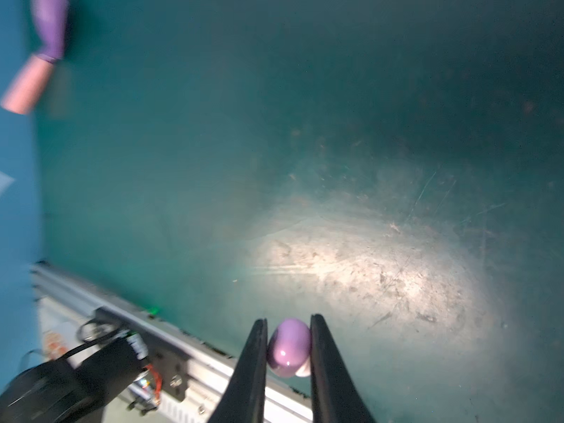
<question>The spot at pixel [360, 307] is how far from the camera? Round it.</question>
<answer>approx. 23 cm</answer>
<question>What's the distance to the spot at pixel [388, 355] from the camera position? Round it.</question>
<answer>approx. 23 cm</answer>
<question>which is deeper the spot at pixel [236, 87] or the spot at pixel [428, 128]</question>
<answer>the spot at pixel [236, 87]</answer>
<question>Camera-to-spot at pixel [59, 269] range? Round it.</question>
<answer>approx. 45 cm</answer>
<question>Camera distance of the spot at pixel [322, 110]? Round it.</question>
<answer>approx. 21 cm</answer>
